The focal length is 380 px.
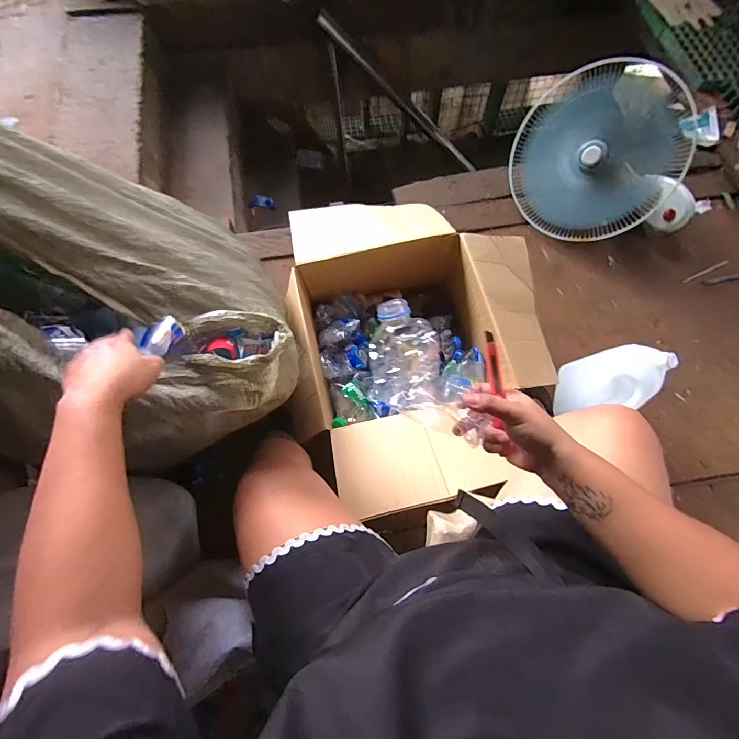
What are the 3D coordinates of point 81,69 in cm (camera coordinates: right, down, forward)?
(-104.4, -108.9, 136.4)

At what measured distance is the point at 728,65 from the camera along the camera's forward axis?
1.29 metres

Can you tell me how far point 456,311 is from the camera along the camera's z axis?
3.337ft

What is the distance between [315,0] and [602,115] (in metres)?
1.33

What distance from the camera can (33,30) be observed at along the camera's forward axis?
57.51 inches

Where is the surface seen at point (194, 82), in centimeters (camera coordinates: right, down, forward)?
(-70.1, -115.3, 150.9)

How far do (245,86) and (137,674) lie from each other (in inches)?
85.53

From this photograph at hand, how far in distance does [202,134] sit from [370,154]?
109.2 centimetres

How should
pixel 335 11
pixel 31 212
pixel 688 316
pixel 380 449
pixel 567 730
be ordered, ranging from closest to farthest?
pixel 567 730 → pixel 31 212 → pixel 380 449 → pixel 688 316 → pixel 335 11

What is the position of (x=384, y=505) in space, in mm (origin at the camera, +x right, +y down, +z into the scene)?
(25, 229, 632)

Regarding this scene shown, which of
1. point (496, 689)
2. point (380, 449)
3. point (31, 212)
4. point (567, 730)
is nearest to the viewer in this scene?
point (567, 730)

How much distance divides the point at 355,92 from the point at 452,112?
0.63 metres

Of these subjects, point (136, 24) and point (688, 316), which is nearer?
point (688, 316)

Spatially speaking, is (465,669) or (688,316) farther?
(688,316)

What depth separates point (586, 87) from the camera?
108.6 cm

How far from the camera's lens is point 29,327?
0.44 metres

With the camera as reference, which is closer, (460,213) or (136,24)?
(460,213)

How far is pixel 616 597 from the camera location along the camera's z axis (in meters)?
0.26

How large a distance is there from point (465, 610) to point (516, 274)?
2.655 ft

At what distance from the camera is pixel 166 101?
147.6 centimetres

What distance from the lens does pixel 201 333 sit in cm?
55.4

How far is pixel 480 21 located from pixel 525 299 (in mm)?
1721

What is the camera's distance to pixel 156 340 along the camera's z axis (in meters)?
0.48
